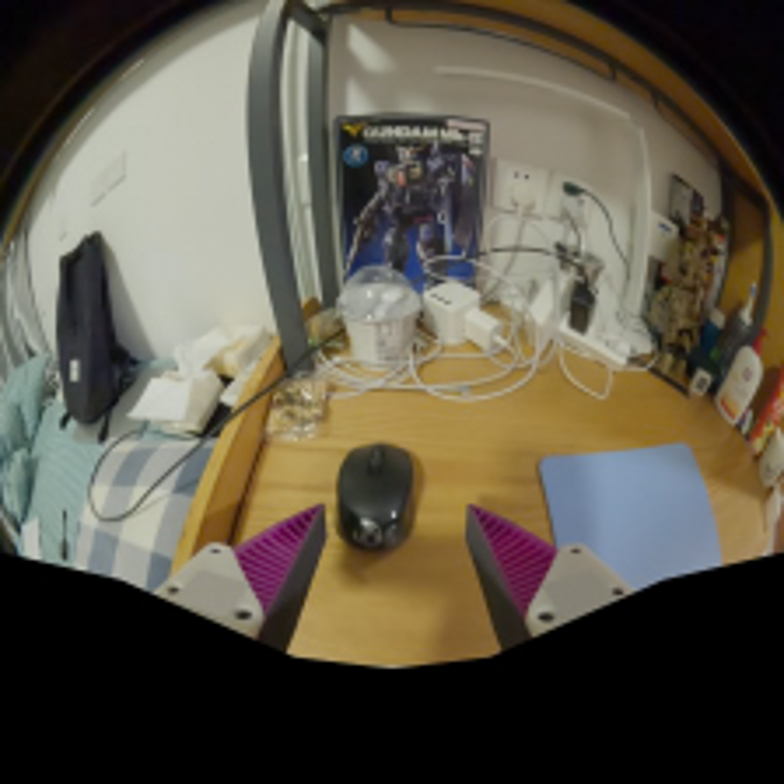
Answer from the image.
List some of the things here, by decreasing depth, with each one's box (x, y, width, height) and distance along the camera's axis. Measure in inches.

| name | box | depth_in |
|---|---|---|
| white power strip | [560, 315, 66, 56] | 14.8 |
| white power adapter | [424, 280, 56, 66] | 14.8 |
| white power adapter | [466, 308, 42, 46] | 14.6 |
| white wall socket | [546, 172, 49, 56] | 14.6 |
| white power adapter | [511, 178, 25, 36] | 14.5 |
| white wall socket | [494, 158, 56, 56] | 14.3 |
| Gundam model box | [336, 116, 154, 174] | 12.9 |
| black computer mouse | [336, 444, 77, 106] | 8.9 |

